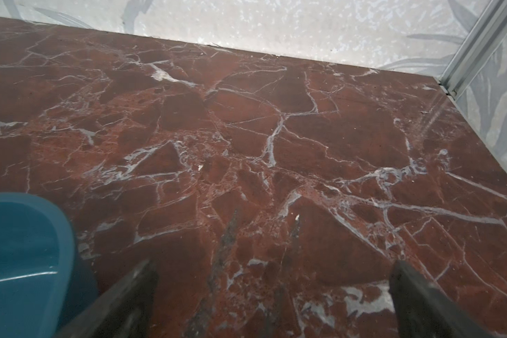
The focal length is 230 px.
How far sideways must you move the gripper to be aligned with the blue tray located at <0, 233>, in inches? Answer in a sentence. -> The horizontal offset in the image from the tool tip to the blue tray located at <0, 233> is 5.7 in left.
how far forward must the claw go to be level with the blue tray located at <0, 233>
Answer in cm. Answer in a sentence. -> The axial distance from the jaws to the blue tray located at <0, 233> is 3.1 cm.
